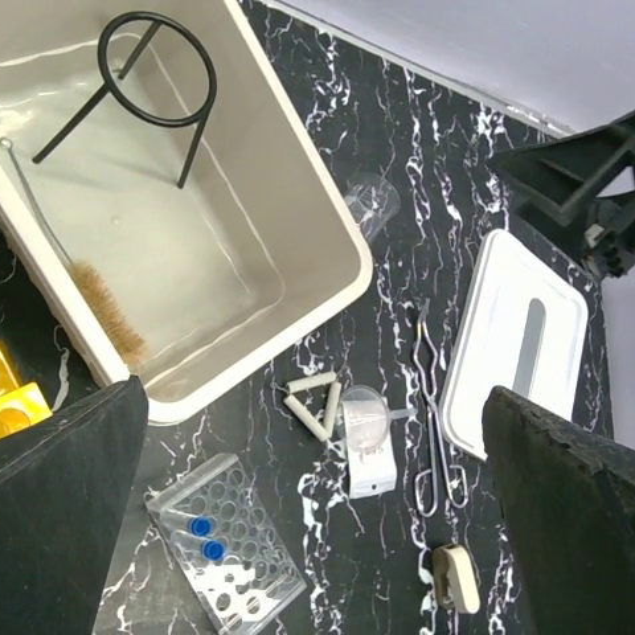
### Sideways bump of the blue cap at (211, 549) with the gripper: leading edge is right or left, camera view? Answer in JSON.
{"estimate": "left"}

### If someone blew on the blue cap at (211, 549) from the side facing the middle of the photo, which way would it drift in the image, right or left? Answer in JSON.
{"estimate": "left"}

